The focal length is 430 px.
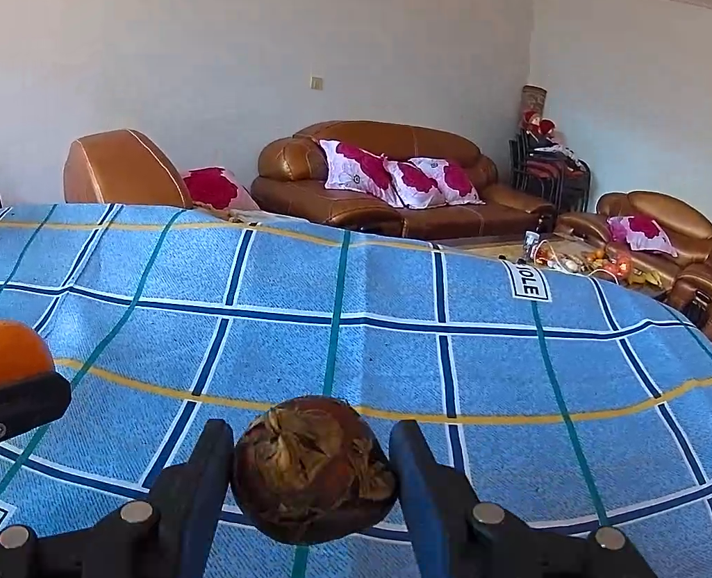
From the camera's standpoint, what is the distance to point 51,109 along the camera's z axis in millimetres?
1755

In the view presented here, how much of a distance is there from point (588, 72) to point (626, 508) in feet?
14.545

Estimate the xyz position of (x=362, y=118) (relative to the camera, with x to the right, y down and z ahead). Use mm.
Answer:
(68, -1258, 2970)

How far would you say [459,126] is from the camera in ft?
11.607

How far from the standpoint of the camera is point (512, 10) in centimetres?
340.4

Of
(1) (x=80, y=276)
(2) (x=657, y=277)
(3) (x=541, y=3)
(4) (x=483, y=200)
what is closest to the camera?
(1) (x=80, y=276)

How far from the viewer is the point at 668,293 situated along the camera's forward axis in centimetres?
213.4

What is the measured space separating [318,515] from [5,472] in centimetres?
18.6

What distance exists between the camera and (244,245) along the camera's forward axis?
32.6 cm

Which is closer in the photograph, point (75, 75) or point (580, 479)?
point (580, 479)

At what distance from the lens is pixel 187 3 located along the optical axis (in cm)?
195.5

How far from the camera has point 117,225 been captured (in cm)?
34.6

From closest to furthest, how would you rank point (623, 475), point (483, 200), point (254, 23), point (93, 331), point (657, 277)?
point (623, 475) → point (93, 331) → point (657, 277) → point (254, 23) → point (483, 200)

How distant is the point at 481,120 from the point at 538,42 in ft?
4.202

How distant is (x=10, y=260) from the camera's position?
0.315 m

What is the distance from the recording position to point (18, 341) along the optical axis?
12.1cm

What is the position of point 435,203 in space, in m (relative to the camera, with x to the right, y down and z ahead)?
(0.501, -0.531, 2.590)

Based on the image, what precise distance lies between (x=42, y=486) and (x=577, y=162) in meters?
4.163

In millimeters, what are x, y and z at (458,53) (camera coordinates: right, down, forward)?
(932, -2049, 3244)

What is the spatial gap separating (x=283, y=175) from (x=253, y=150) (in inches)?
13.84

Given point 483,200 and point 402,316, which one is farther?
point 483,200

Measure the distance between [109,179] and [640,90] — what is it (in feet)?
13.569

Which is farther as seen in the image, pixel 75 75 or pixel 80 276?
pixel 75 75
